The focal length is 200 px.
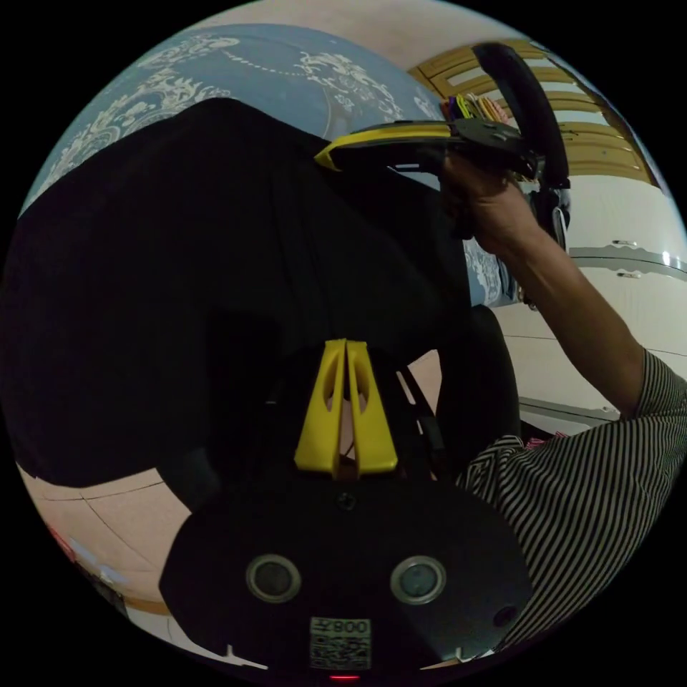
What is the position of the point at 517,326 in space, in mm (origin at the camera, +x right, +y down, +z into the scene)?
(1650, -234, 1522)

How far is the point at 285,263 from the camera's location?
0.194 m

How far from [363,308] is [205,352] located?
0.189 m

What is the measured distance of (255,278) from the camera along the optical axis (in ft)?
0.585

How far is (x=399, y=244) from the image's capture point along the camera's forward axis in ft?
0.919

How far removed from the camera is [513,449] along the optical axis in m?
0.332

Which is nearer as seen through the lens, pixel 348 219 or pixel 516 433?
pixel 348 219

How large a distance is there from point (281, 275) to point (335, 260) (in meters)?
0.069

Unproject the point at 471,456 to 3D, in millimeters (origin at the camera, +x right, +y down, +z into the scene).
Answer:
(286, 242, 372)

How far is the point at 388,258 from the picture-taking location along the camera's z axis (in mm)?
271

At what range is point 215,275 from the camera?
0.156 meters

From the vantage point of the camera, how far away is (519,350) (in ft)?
5.195

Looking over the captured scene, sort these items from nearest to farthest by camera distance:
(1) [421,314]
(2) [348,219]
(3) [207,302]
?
(3) [207,302], (2) [348,219], (1) [421,314]

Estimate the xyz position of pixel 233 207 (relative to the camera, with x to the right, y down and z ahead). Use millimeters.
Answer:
(-115, -144, 153)

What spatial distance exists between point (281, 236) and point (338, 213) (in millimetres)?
86

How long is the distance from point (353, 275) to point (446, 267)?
0.227 metres

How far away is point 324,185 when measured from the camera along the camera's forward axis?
20.5cm

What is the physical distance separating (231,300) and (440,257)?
359 millimetres

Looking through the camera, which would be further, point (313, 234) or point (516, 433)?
point (516, 433)

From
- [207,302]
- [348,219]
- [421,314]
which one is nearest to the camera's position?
[207,302]

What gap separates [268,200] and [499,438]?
24.51 inches

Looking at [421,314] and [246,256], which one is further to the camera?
[421,314]

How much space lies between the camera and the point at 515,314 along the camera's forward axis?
148.9 cm
